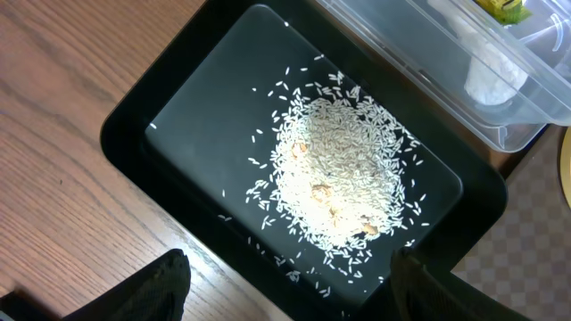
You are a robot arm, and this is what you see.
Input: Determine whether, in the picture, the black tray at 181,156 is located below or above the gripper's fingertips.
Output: above
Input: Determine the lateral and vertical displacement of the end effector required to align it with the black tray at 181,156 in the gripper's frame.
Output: left 9.2 centimeters / down 3.6 centimeters
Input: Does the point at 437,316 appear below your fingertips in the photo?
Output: yep
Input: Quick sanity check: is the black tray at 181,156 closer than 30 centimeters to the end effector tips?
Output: yep
